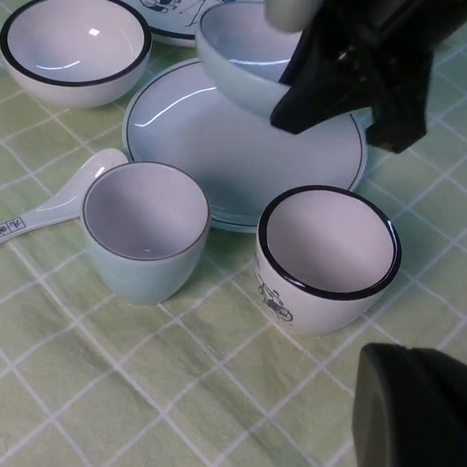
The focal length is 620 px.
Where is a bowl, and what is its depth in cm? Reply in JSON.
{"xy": [74, 36], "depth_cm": 50.9}
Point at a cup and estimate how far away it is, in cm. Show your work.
Location: (144, 203)
Edge pixels: (134, 304), (152, 162)
Span in pixels = sqrt((152 - 134)^2 + (304 - 162)^2) = 143 px
Real span: about 8.8 cm
Distance = focal length * real span / span in pixels = 620 * 8.8 / 143 = 38.2 cm
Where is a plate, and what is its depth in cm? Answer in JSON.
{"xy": [190, 131], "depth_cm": 48.4}
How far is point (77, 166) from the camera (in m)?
0.46
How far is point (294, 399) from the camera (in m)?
0.36
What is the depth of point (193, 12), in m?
0.58
